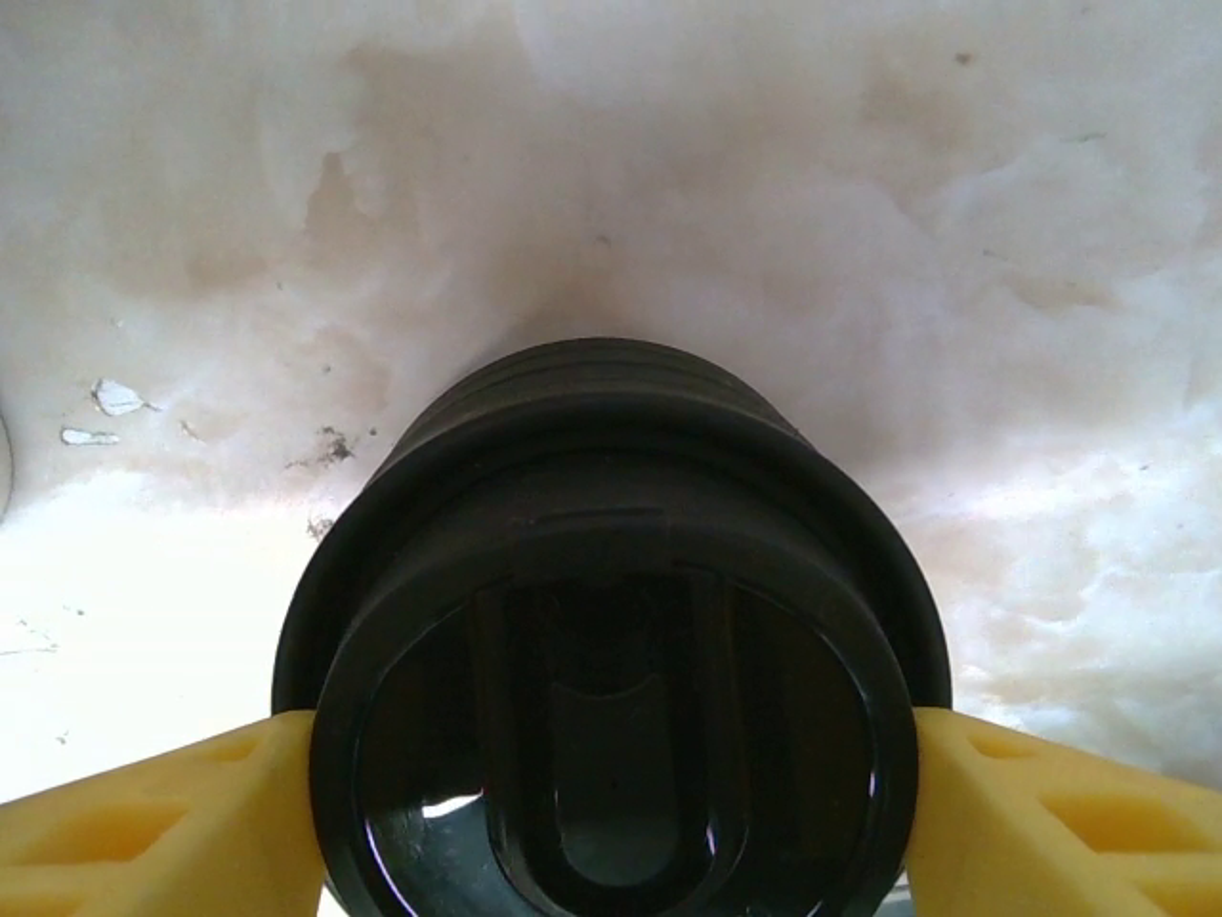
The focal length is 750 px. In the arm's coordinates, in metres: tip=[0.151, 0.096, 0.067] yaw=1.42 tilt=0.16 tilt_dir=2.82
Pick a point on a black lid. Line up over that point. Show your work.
Black lid: at (613, 648)
Spot straight below the gripper: (616, 750)
Error right in the image ~ 0.000 m
Error up in the image ~ 0.018 m
Image right, in the arm's axes = (cos(yaw), sin(yaw)) = (cos(1.42), sin(1.42)) = (0.150, 0.989)
Image up, in the arm's axes = (-sin(yaw), cos(yaw)) = (-0.989, 0.150)
Move = error right * image right + error up * image up = 0.000 * (0.150, 0.989) + 0.018 * (-0.989, 0.150) = (-0.018, 0.003) m
Target = tip + move = (0.151, 0.096) + (-0.018, 0.003) = (0.133, 0.099) m
Distance to move = sqrt((-0.018)**2 + 0.003**2) = 0.018 m
Lined up to begin with (within 0.02 m)? 0.018 < 0.02, so yes
